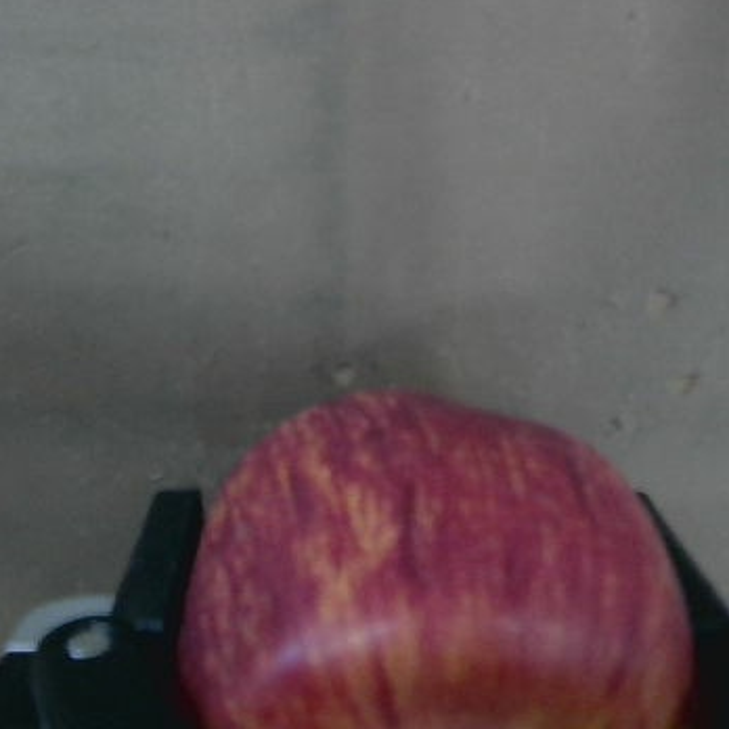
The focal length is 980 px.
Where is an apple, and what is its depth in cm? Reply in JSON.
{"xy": [426, 562], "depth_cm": 10.2}
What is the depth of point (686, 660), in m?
0.10
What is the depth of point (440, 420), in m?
0.12
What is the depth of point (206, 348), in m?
0.15
